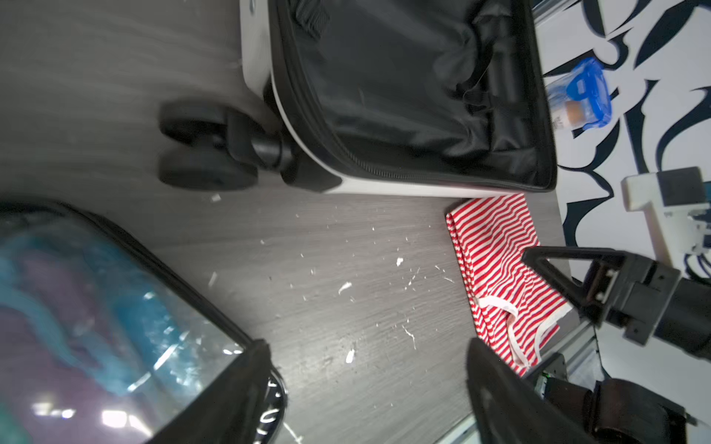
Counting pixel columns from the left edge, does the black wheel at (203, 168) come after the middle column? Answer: no
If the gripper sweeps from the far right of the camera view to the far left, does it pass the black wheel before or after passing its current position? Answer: after
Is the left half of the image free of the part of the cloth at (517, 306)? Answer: yes
